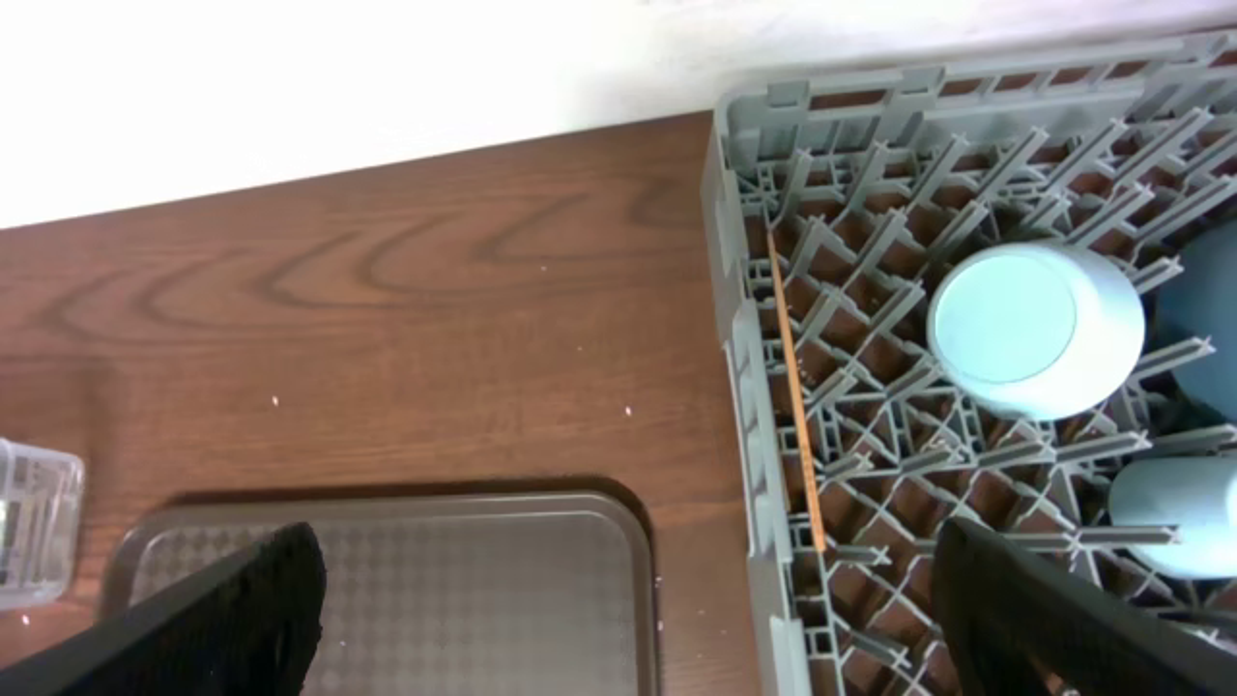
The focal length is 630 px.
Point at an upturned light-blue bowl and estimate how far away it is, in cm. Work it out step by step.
Position in the image: (1015, 327)
Edge pixels: (1035, 242), (1035, 420)
Size in the image = 420 - 242 = 178 px
Real size: about 11.0 cm
Depth = focal length * real size / size in the image = 630 * 11.0 / 178 = 38.9 cm
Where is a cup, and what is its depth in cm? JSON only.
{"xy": [1170, 507], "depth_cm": 36.4}
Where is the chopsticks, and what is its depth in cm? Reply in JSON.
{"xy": [797, 395], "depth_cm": 45.2}
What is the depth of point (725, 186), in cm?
42.7
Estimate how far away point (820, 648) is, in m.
0.411
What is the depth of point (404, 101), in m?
0.500
